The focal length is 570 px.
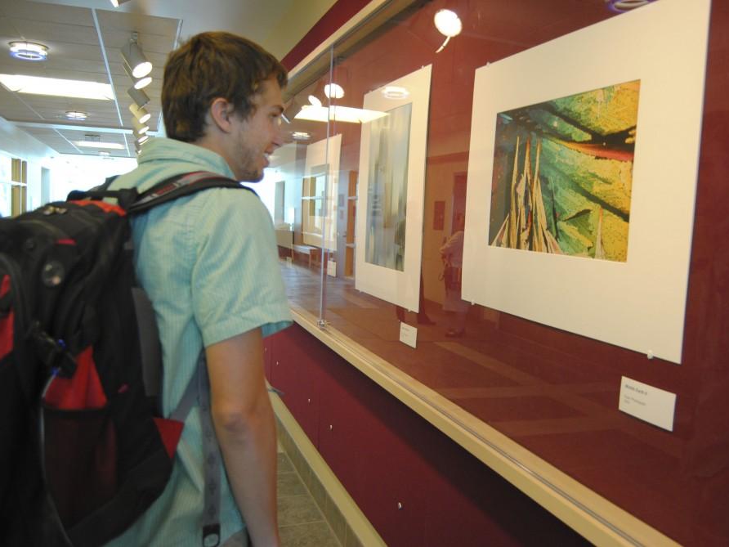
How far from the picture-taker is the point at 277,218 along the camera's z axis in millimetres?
5436

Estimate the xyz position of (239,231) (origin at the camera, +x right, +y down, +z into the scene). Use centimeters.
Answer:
(-24, -8, 110)

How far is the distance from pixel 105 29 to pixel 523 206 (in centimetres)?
572

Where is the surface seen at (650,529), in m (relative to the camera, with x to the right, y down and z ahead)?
(0.63, 0.56, 1.25)

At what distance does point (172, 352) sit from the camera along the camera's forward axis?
1.11 m

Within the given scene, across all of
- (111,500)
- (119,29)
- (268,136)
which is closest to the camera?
(111,500)

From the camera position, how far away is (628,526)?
1284 mm

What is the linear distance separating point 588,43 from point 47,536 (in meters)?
1.58

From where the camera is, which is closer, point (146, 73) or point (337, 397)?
point (337, 397)

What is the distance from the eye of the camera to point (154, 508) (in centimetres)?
112

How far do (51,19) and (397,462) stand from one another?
5.65 metres

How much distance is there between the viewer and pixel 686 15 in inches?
46.7

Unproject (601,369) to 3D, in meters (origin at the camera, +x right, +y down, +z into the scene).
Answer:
(0.59, 0.24, 1.42)

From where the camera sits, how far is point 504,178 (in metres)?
1.81

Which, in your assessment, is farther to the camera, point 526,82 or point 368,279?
point 368,279

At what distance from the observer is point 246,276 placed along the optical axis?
1.10m

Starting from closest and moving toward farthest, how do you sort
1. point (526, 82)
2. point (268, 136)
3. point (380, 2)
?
1. point (268, 136)
2. point (526, 82)
3. point (380, 2)

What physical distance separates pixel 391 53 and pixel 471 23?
84 cm

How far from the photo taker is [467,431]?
190cm

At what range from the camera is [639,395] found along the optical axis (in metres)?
1.29

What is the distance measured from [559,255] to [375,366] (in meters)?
1.30

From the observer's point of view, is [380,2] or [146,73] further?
[146,73]

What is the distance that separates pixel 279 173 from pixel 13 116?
1008cm
